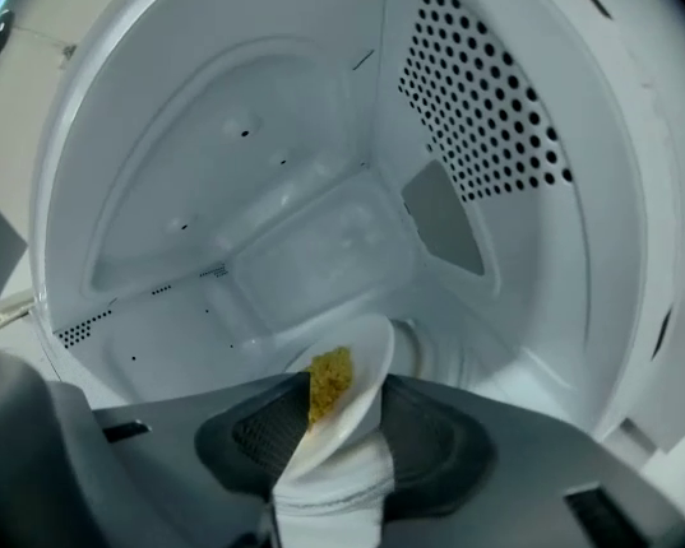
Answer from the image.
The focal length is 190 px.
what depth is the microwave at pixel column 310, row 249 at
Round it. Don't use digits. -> Twenty-nine centimetres
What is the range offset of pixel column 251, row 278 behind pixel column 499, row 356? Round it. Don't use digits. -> Twenty-one centimetres
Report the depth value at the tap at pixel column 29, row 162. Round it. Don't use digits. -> Not in frame
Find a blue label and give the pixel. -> Not in the image
